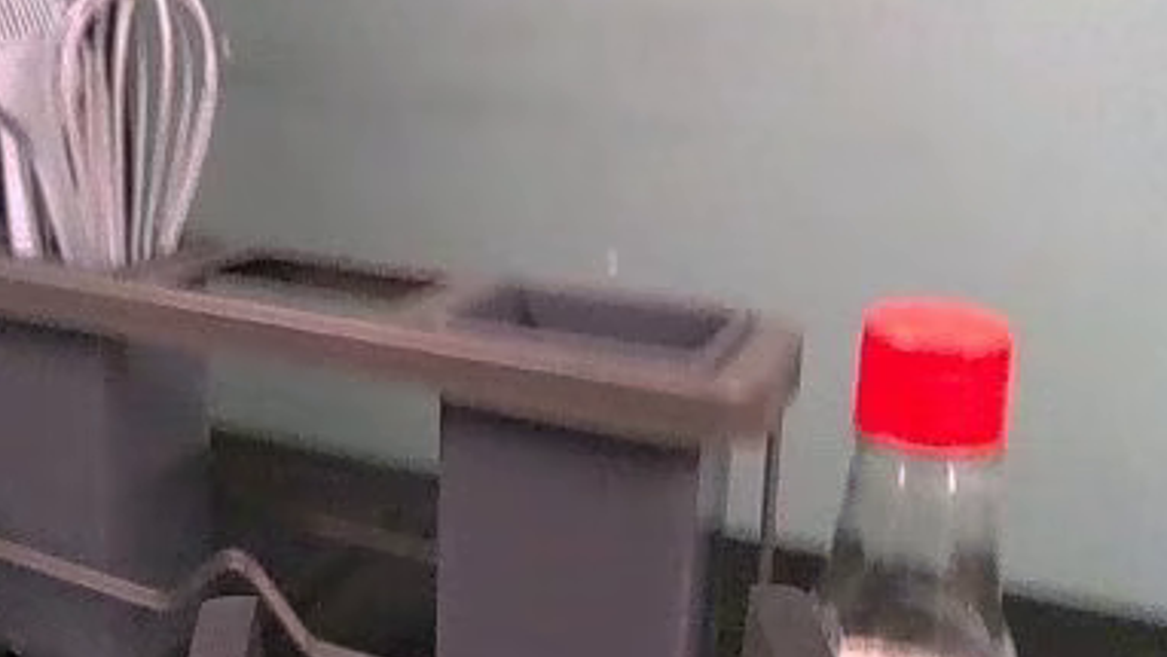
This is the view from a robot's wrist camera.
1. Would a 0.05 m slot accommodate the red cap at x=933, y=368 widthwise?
Yes
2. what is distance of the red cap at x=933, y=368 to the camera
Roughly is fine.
23 cm
